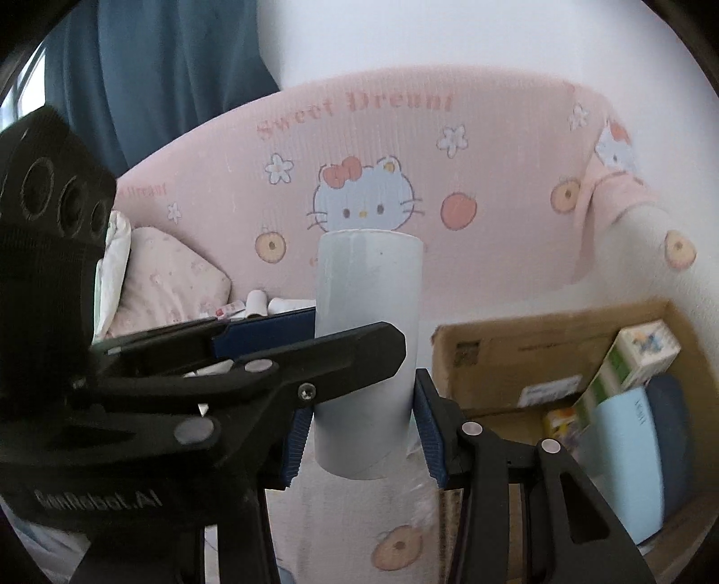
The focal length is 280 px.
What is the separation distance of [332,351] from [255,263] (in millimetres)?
521

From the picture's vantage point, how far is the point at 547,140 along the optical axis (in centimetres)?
33.1

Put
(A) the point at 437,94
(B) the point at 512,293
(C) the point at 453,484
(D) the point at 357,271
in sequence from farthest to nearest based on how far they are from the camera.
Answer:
1. (B) the point at 512,293
2. (A) the point at 437,94
3. (D) the point at 357,271
4. (C) the point at 453,484

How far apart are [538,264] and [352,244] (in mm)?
498

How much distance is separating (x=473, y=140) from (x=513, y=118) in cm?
8.7

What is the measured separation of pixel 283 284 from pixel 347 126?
13.09 inches

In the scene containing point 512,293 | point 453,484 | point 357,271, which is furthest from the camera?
point 512,293

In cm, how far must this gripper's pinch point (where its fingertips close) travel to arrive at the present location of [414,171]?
38.3

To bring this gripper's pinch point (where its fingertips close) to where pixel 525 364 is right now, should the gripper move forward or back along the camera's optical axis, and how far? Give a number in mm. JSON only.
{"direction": "forward", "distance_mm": 132}

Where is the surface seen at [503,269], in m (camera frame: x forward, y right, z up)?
(0.476, 0.276, 0.060)

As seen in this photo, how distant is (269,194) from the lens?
46.5 centimetres

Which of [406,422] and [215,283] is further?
[215,283]

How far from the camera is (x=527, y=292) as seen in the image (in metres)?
0.482

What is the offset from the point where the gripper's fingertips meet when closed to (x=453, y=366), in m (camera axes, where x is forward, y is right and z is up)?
(0.140, 0.096, -0.031)

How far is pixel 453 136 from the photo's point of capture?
366mm

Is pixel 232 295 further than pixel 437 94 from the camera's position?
Yes

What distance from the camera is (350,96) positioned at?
351 millimetres

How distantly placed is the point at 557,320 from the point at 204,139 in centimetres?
64.1

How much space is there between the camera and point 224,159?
0.438 m

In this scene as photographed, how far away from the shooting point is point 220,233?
1.726ft

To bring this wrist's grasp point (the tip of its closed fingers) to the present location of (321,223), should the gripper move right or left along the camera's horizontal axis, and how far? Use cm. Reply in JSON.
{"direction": "left", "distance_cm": 6.9}

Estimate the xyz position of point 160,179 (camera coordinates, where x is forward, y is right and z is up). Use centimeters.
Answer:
(47.5, -46.0, 28.2)

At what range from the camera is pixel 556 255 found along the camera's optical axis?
1.414 ft

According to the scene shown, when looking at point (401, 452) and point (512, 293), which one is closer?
point (401, 452)

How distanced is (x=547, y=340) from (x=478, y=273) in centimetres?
27.3

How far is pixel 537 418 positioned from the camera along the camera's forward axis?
0.313 meters

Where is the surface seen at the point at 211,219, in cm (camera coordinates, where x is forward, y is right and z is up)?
(51.2, -31.3, 17.3)
